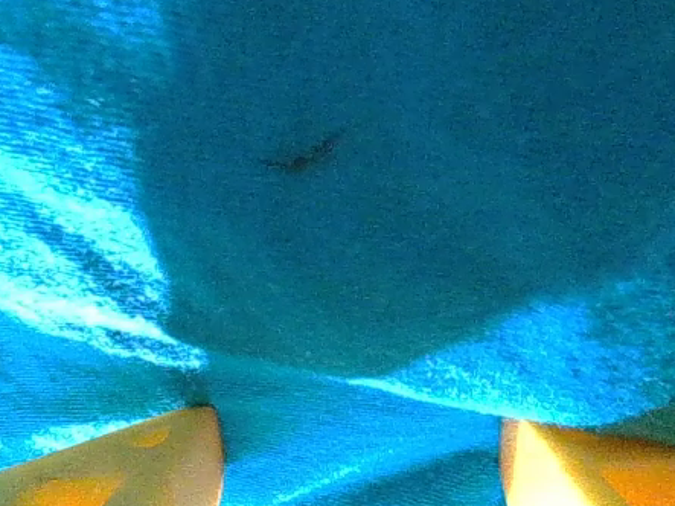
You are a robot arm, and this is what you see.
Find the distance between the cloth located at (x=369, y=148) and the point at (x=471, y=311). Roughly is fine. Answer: 24 mm or so.
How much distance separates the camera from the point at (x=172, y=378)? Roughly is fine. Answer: Roughly 91 mm.
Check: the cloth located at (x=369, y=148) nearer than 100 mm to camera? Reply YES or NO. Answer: YES
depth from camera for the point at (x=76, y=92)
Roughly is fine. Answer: Somewhere near 63 mm.
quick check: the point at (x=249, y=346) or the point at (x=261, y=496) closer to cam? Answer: I'd say the point at (x=249, y=346).
